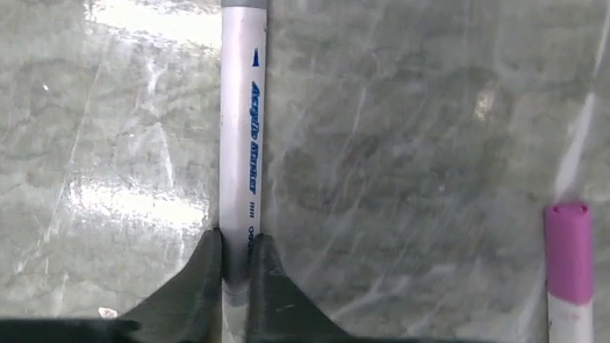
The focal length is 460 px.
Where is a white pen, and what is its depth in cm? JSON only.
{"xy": [241, 129], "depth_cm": 13.0}
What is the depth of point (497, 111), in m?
0.135
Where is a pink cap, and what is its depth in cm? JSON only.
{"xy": [568, 247], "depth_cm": 14.1}
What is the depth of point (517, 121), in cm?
13.5
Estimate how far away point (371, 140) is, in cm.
14.0
